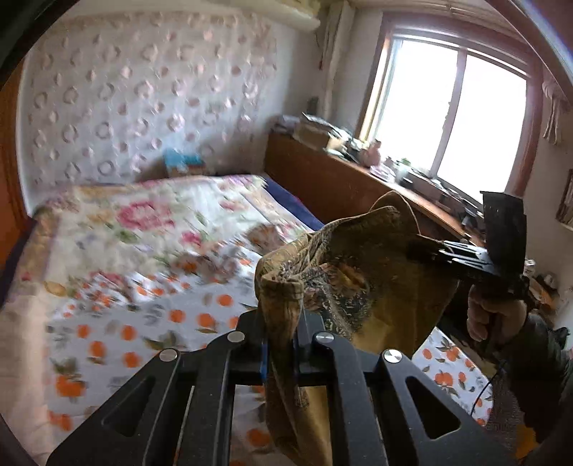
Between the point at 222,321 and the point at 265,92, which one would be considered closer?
the point at 222,321

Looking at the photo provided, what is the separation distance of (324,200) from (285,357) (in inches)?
66.99

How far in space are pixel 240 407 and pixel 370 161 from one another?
1770 mm

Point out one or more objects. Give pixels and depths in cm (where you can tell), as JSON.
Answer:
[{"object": "cluttered wooden desk", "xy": [344, 179], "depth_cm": 152.7}, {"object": "quilted wall panel", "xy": [143, 93], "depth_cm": 118.2}, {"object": "window", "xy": [455, 118]}, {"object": "bed", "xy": [118, 258], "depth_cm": 60.9}]

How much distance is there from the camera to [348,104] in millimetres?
1728

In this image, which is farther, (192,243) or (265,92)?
(265,92)

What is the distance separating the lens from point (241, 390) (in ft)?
0.635

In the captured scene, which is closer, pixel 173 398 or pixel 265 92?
pixel 173 398

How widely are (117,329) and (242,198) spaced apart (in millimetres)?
1035

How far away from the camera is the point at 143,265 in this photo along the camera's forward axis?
62.3 cm

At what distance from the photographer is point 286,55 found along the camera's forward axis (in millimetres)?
1582

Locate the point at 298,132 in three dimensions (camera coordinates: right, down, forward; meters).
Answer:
(0.157, -0.966, 1.793)

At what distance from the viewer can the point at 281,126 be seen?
1986 mm

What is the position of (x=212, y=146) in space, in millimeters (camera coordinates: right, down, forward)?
(-619, -870, 1813)

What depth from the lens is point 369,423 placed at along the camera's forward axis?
0.038 meters

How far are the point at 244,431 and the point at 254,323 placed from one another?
165 millimetres

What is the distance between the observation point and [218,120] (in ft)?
5.569

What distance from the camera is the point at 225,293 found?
0.982 feet
